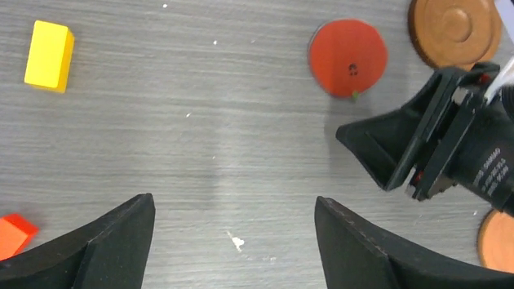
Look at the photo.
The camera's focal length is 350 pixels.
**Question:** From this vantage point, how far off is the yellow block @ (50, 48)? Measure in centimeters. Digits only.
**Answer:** 27.9

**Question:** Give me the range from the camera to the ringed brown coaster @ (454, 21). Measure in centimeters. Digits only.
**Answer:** 37.7

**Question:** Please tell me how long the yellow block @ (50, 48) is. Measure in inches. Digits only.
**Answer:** 2.0

